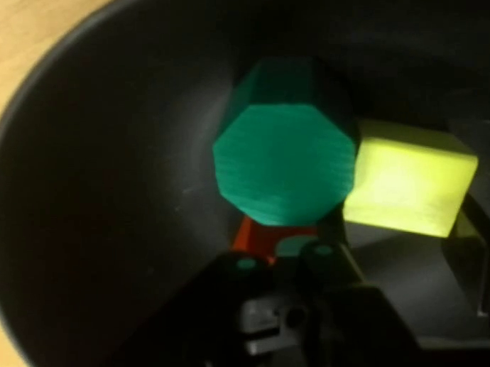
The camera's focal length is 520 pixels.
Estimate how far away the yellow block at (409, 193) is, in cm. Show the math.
Physical size ≈ 3.2 cm
Edges: (402, 231), (421, 129)
Size in the image = sqrt((421 - 402)^2 + (231 - 129)^2) = 104 px
Distance = focal length * physical size / size in the image = 520 * 3.2 / 104 = 16.0 cm
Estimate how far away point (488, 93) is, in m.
0.15
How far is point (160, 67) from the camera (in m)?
0.14
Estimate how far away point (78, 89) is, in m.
0.13
